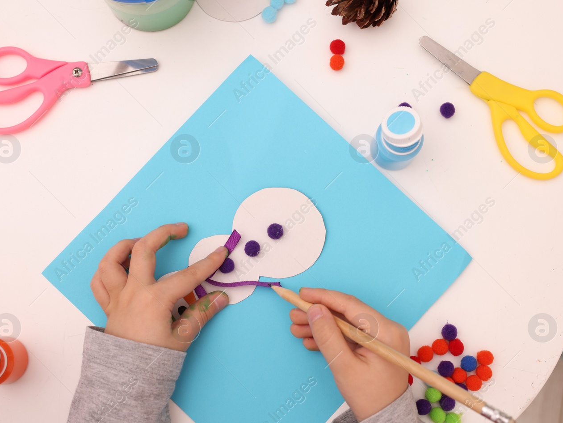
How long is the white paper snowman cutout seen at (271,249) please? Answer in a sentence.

The longest visible dimension of the white paper snowman cutout seen at (271,249) is 11.7 cm.

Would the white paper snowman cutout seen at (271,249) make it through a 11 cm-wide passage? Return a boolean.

true

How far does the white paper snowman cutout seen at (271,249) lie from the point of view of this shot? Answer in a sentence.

In this image, the depth of the white paper snowman cutout seen at (271,249) is roughly 33.7 cm.

